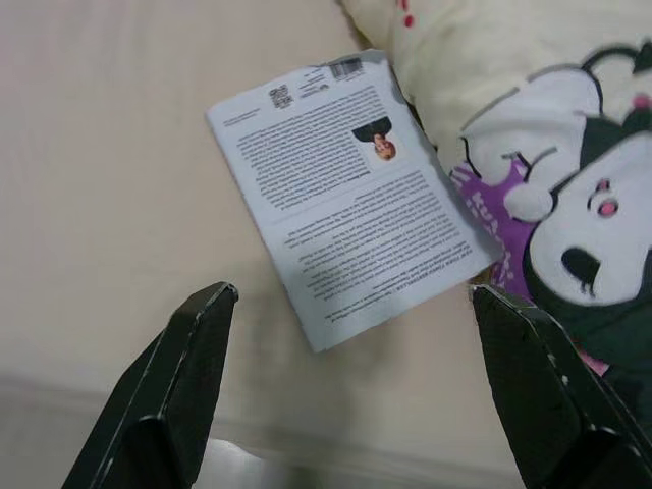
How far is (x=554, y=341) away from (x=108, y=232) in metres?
0.284

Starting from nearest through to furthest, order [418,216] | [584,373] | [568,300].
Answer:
[584,373] < [568,300] < [418,216]

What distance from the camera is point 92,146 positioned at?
300mm

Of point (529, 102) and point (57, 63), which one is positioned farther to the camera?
point (57, 63)

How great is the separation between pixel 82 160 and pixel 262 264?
151 mm

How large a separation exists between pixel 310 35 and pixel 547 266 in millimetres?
257

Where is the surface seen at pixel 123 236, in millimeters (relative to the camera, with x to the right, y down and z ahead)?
(-140, -4, 284)

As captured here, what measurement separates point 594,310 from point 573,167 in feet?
0.241

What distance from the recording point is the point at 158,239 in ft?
0.935

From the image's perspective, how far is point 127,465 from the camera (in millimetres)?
63

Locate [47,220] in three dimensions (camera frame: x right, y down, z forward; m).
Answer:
(-0.193, -0.016, 0.284)

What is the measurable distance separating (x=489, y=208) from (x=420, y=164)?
2.99 inches

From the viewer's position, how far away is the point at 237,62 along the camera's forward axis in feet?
1.078

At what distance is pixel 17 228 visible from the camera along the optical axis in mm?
281

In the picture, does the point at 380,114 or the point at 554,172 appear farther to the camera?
the point at 380,114

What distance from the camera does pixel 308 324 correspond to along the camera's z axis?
10.73 inches

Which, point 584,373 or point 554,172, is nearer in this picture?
point 584,373

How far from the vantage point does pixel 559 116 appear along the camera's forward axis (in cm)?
22.1

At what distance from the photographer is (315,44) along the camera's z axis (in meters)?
0.339

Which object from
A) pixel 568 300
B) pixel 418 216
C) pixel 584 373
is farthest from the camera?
pixel 418 216

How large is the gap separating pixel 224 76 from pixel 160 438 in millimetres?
308

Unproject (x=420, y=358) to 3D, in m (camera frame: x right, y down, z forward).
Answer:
(0.061, 0.077, 0.278)

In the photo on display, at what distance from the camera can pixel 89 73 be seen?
0.317 m
